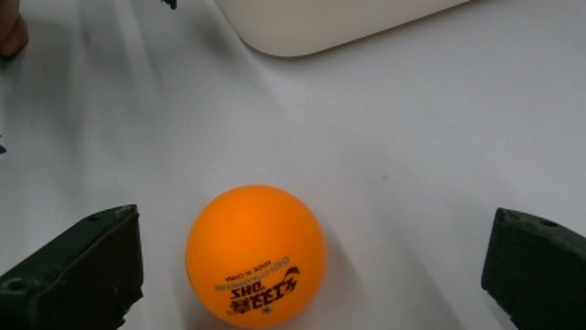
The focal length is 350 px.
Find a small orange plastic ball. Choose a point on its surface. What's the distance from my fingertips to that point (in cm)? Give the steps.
Where the fingertips would meet: pixel (304, 210), depth: about 11.2 cm
Small orange plastic ball: pixel (255, 256), depth: about 8.4 cm
Forward = object depth - fingertip depth = 8.4 - 11.2 = -2.8 cm
Right of the fingertips: about -1.4 cm
Down from the fingertips: about 1.0 cm
Total distance = sqrt(forward^2 + right^2 + down^2) = sqrt((-2.8)^2 + (-1.4)^2 + 1.0^2) = 3.3 cm
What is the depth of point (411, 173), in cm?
13.7
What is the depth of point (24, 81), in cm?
18.4
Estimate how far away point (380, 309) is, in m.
0.112
